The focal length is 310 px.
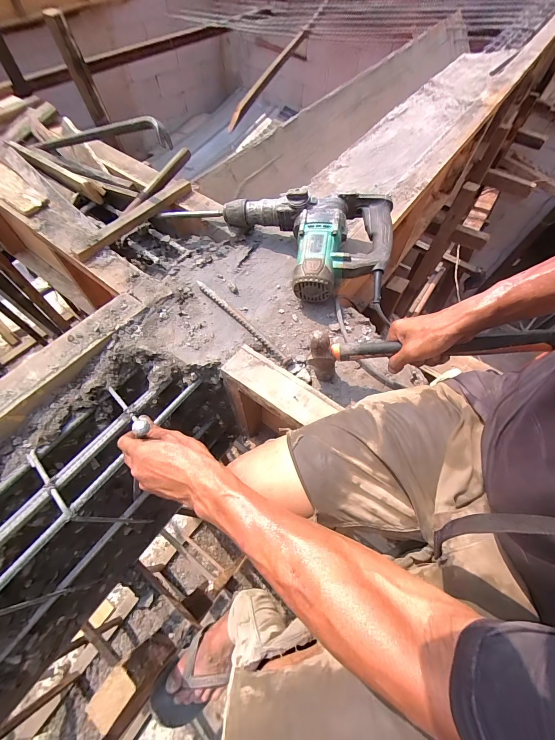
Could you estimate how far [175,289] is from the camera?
0.632 metres

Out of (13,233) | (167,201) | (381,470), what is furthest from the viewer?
(13,233)

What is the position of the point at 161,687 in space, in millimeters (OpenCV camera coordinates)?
(-225, 614, 591)

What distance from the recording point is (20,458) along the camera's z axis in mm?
497

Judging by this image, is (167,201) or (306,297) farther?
(167,201)

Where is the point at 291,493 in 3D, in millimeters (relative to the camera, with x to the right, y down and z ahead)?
(17, 154, 381)

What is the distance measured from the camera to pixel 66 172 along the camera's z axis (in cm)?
74.4

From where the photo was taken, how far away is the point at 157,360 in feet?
1.868

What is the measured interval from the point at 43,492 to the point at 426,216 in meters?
1.570

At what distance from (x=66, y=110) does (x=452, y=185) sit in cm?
216.8

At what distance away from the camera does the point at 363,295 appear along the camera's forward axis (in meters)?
1.068

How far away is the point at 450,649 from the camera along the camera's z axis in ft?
0.600

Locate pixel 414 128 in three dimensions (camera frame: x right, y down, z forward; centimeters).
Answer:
(44.1, -77.8, 98.5)

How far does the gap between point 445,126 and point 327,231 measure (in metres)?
0.783

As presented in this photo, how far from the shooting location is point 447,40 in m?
1.658

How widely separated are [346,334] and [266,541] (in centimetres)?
42.3

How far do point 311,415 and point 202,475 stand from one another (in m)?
0.226

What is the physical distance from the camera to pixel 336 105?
1166 mm

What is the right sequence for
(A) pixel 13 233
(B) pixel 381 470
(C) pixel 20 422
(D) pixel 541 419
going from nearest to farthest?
(D) pixel 541 419 < (B) pixel 381 470 < (C) pixel 20 422 < (A) pixel 13 233

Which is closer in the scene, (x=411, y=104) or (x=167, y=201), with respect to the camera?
(x=167, y=201)

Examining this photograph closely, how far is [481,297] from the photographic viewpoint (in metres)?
0.390

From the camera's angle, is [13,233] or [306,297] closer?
[306,297]

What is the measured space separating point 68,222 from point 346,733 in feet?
3.218
